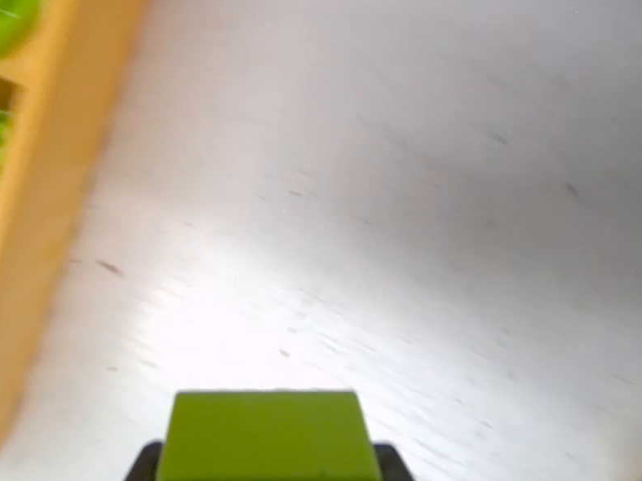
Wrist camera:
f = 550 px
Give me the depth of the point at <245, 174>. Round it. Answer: Roughly 18 cm
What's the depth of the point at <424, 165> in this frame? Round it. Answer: Roughly 18 cm
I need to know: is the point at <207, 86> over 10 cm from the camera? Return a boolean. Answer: True
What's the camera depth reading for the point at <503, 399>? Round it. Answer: Roughly 19 cm
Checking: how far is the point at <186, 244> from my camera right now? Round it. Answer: Roughly 19 cm
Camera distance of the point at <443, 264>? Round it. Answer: Roughly 18 cm
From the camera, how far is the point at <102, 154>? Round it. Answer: Roughly 18 cm
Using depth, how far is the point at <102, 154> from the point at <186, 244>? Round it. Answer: Roughly 4 cm
